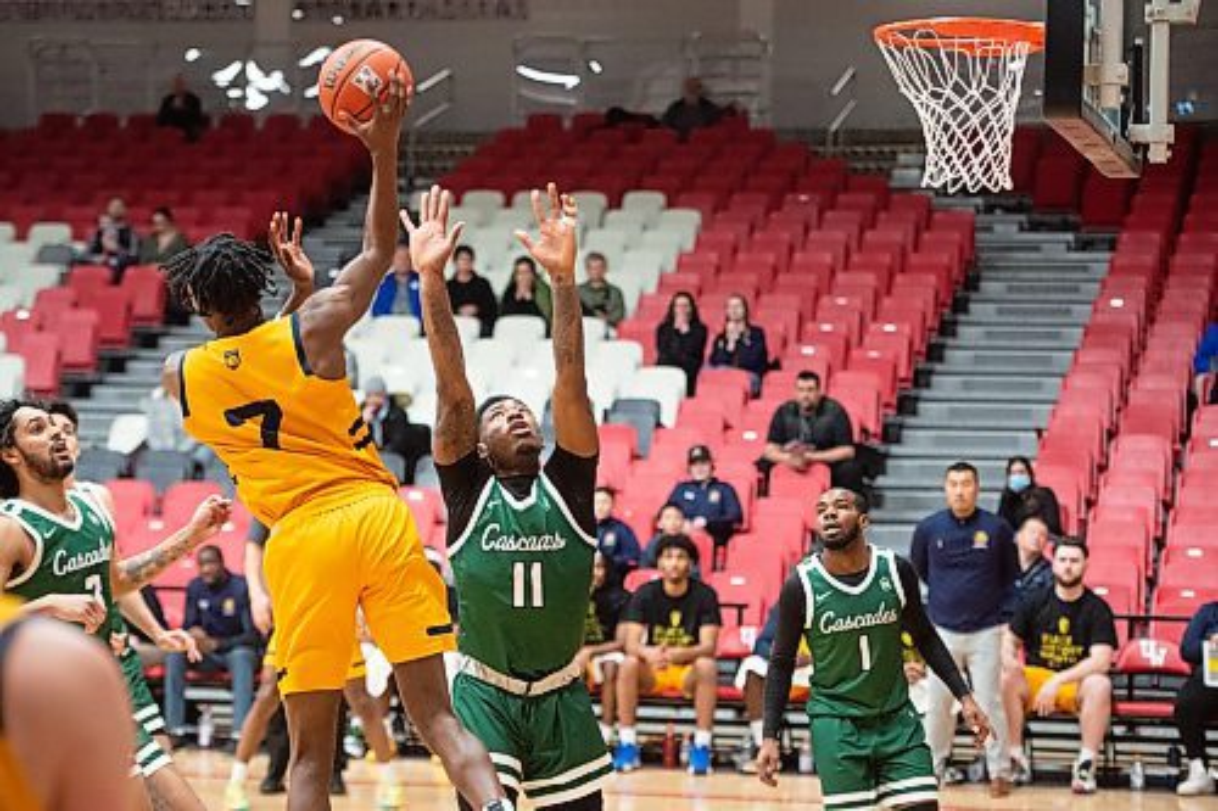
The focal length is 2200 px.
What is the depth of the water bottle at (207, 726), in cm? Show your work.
Edges: (206, 705), (206, 747)
Physical span ≈ 26.4 cm
Span in the image = 747 − 705 = 42 px
Distance = focal length × physical span ÷ span in the image = 2200 × 26.4 ÷ 42 = 1382.9 cm
